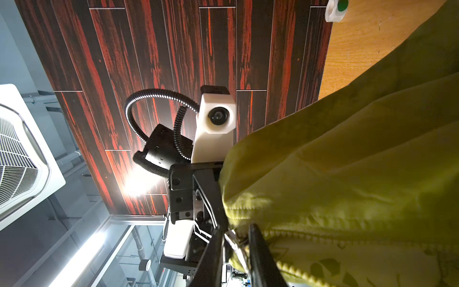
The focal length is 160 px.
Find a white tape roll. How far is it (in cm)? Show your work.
Pixel: (335, 14)
Edges: (325, 11), (346, 11)
Size in the image = 346 - 325 = 21 px
Actual size: about 4.9 cm
Distance = focal length * actual size / size in the image = 160 * 4.9 / 21 = 37.3 cm
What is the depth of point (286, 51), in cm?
53.4
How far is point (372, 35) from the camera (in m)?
0.311
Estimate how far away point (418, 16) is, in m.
0.231
